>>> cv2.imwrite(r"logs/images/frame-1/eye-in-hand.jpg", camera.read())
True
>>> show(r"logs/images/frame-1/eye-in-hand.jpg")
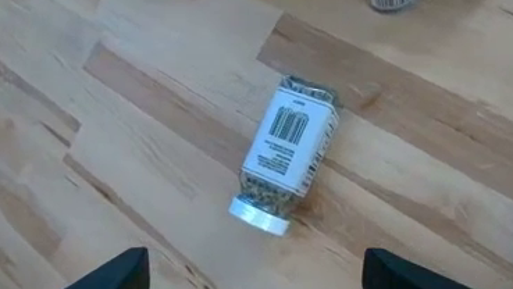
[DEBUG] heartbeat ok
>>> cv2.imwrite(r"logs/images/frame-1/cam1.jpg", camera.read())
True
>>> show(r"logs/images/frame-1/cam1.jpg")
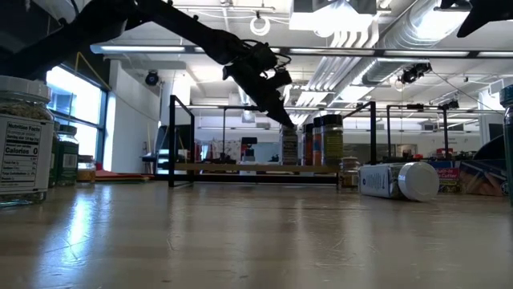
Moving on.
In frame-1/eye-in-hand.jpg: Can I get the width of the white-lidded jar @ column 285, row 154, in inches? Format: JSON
{"estimate_in": 1.9}
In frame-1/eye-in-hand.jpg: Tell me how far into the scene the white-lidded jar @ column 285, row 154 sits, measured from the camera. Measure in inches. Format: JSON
{"estimate_in": 12.1}
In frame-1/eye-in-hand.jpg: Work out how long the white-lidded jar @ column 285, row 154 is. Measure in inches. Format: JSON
{"estimate_in": 4.1}
